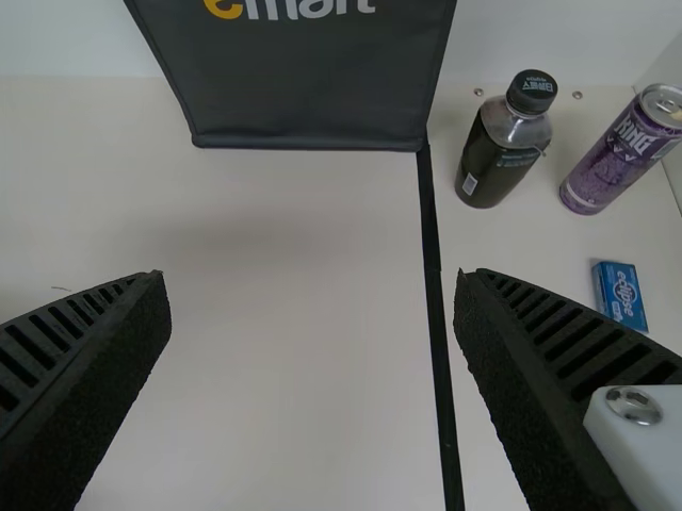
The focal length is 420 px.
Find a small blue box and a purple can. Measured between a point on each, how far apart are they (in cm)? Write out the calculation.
Small blue box: pixel (620, 295), depth ≈ 44.3 cm
Purple can: pixel (620, 154), depth ≈ 41.5 cm
Difference in the image plane ≈ 14.5 cm
Depth difference = 44.3 - 41.5 = 2.8 cm
Straight-line distance = sqrt(difference in the image plane^2 + depth difference^2) = sqrt(14.5^2 + 2.8^2) = 14.8 cm
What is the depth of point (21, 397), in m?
0.067
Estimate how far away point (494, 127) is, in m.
0.402
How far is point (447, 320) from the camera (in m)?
0.449
